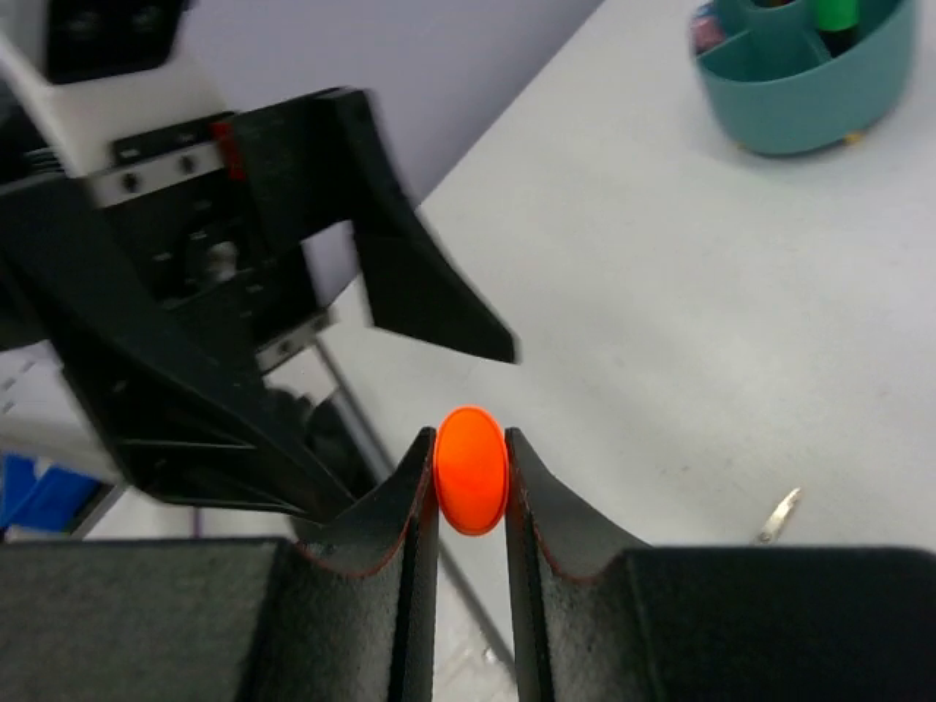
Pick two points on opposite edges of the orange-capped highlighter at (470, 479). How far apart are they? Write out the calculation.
Actual span ≈ 2.8 cm
Edges: (470, 407), (470, 534)
Span in the image = 534 − 407 = 127 px
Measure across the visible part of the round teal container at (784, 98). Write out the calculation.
Actual span ≈ 14.3 cm
Edges: (702, 77), (908, 77)
Span in the image = 908 − 702 = 206 px
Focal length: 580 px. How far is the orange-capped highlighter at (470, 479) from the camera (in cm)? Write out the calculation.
Distance = focal length × actual span ÷ span in the image = 580 × 2.8 ÷ 127 = 12.8 cm
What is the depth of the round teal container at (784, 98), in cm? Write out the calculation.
Distance = focal length × actual span ÷ span in the image = 580 × 14.3 ÷ 206 = 40.3 cm
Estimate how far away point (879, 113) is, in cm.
42.3
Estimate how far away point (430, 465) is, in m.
0.120
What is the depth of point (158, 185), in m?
0.173
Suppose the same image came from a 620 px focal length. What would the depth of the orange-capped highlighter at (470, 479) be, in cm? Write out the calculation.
Distance = focal length × actual span ÷ span in the image = 620 × 2.8 ÷ 127 = 13.7 cm
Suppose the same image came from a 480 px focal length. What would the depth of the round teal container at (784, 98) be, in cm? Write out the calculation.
Distance = focal length × actual span ÷ span in the image = 480 × 14.3 ÷ 206 = 33.3 cm
